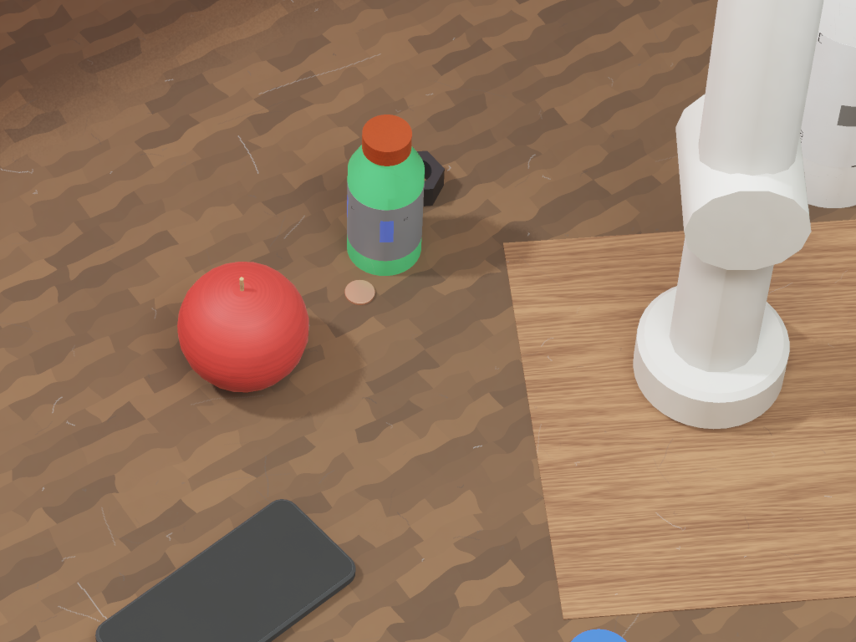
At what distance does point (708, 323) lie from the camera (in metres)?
1.659

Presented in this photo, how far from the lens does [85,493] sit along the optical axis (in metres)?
1.671

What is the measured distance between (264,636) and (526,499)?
0.597 feet

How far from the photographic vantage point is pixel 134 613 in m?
1.612

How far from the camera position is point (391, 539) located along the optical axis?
1.657 metres

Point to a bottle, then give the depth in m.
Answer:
(384, 198), 1.717 m

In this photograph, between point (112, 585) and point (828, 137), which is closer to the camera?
point (112, 585)

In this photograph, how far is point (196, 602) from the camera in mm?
1618

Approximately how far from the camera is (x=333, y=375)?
5.670 feet

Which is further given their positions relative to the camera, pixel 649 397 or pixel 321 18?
pixel 321 18

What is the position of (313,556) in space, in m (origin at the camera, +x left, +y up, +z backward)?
(0.066, -0.136, -1.639)

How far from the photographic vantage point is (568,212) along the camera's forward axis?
1.812 metres

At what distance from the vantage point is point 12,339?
173.8cm

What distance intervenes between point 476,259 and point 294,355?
0.160 m

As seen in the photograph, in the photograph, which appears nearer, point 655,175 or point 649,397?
point 649,397

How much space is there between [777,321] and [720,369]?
54mm

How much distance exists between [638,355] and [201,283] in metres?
0.266

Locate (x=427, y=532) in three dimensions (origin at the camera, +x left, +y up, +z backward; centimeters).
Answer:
(0.0, -12.4, -166.1)
